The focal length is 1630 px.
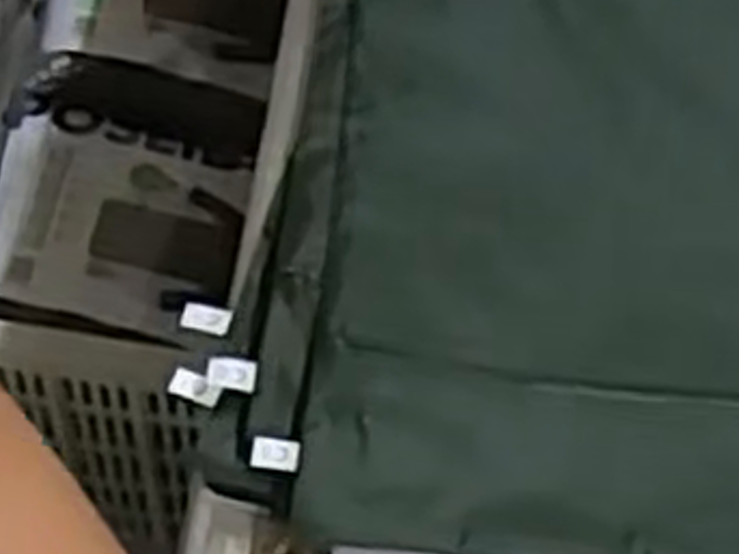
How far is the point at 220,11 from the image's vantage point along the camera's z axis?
1320 millimetres

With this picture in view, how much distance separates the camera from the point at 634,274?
613 mm

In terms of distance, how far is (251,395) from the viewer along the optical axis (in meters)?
0.56

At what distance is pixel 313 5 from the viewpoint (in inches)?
27.43

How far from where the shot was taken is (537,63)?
0.66 meters

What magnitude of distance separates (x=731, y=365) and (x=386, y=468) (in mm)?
129

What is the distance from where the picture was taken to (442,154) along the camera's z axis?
0.63 meters

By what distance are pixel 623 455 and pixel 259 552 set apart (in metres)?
0.12

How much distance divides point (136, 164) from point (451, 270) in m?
0.69

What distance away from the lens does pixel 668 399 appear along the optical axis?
1.858 feet

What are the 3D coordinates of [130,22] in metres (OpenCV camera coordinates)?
(-0.192, -0.206, 1.302)

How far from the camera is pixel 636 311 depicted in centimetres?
59.9

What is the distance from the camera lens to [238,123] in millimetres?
1278

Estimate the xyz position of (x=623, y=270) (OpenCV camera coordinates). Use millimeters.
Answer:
(91, -3, 614)

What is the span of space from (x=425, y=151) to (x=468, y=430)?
126 millimetres

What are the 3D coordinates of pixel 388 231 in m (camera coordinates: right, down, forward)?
(0.006, -0.017, 0.608)

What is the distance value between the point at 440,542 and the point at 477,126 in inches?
7.16
